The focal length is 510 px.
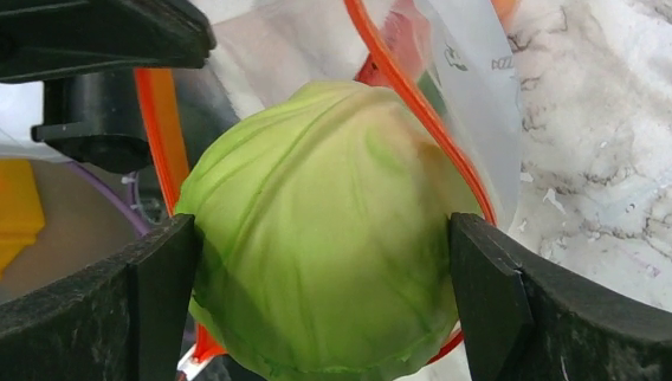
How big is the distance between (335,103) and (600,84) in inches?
9.14

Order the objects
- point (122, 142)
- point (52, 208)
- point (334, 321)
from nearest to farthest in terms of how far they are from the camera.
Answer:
point (334, 321), point (122, 142), point (52, 208)

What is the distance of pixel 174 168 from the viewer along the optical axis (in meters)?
0.202

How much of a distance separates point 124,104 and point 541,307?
0.361 meters

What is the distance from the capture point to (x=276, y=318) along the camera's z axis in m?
0.134

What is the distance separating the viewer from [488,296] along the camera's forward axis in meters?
0.110

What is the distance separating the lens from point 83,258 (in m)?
0.590

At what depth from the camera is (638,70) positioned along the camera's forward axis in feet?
0.973

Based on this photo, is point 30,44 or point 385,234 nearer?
point 385,234

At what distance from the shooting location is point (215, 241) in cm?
13.9

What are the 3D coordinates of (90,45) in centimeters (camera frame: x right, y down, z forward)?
(-7.9, -4.7, 16.5)

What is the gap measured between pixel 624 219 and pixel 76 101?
0.375 metres

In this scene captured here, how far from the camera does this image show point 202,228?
142 millimetres

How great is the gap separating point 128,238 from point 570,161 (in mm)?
437

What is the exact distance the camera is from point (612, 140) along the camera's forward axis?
0.991 ft

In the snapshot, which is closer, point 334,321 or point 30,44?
point 334,321

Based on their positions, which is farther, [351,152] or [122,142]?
[122,142]

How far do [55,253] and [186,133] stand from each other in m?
0.283

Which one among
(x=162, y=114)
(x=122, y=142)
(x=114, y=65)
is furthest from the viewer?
(x=122, y=142)

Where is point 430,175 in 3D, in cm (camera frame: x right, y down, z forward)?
(2.6, -0.4, 14.3)

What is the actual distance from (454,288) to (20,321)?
104 mm

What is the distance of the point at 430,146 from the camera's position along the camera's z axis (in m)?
0.147

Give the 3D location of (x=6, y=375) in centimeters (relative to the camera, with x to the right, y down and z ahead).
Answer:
(-4.0, 2.2, 6.4)
